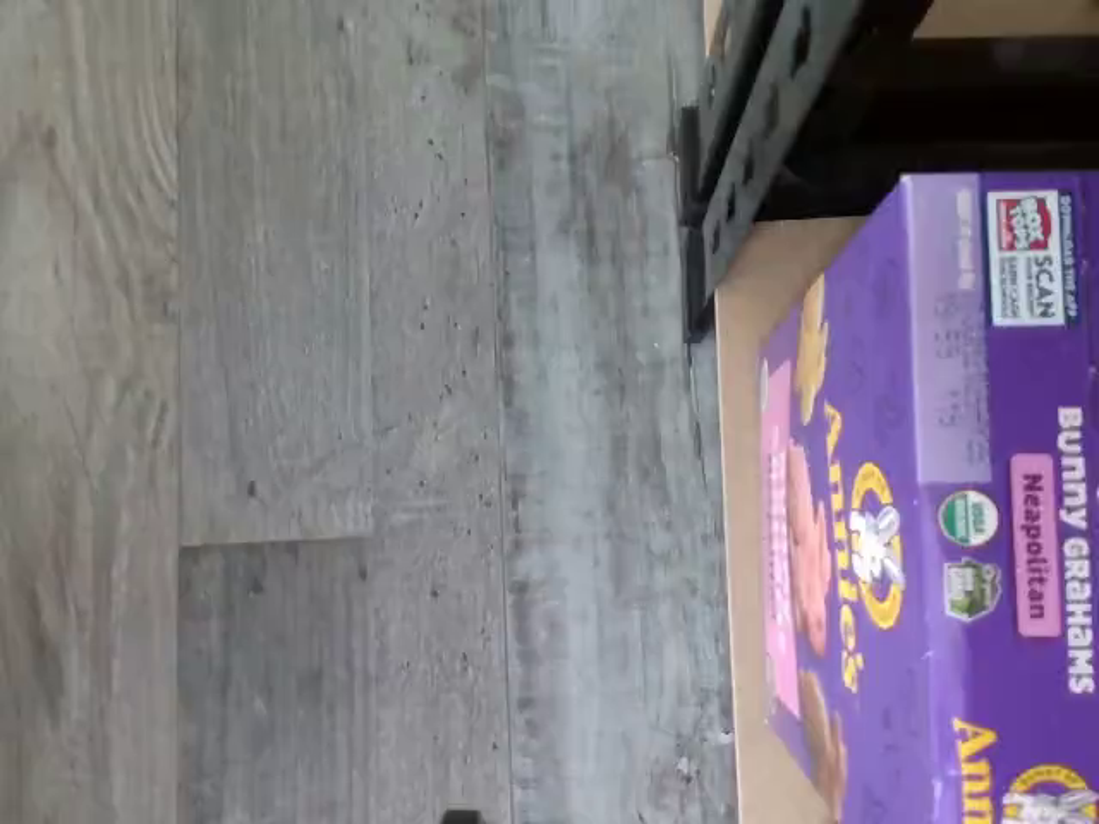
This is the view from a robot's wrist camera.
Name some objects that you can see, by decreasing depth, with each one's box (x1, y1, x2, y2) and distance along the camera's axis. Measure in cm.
1. black metal shelf: [678, 0, 1099, 338], 23.1 cm
2. purple cracker box: [761, 173, 1099, 824], 18.7 cm

